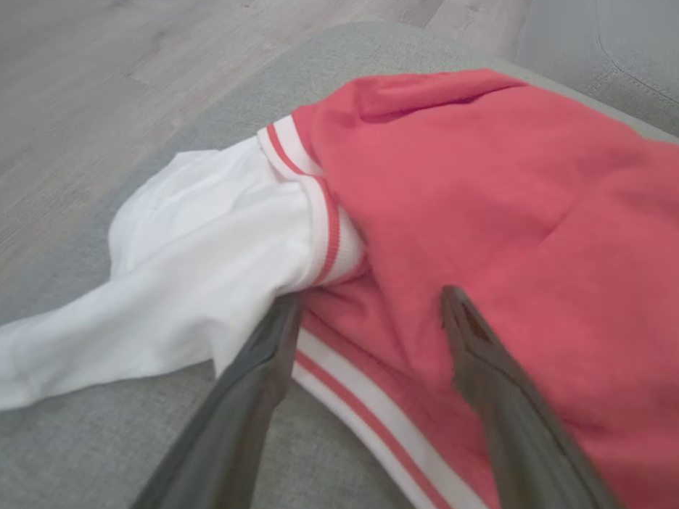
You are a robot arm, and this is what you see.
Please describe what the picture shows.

Two dark gripper fingers are positioned at a rumpled red and white striped-trim garment lying on a grey upholstered surface, with a pale wood-look floor behind it.

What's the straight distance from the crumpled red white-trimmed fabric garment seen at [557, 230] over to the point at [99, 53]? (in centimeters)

96.4cm

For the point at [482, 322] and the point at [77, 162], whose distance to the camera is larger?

the point at [77, 162]

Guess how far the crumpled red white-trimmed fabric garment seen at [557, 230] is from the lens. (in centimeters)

9.7cm

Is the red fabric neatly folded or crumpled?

The red fabric is crumpled.

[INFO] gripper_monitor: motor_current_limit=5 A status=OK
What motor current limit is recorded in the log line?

The recorded motor current limit is 5 A.

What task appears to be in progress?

Handling a garment with a gripper

